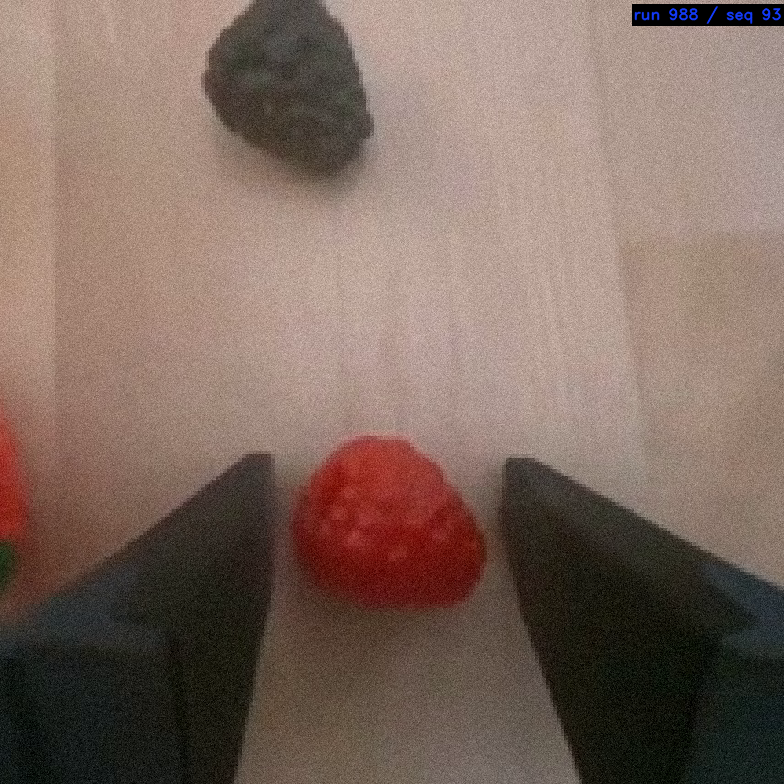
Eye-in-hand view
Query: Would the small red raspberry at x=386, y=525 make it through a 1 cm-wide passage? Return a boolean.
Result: False
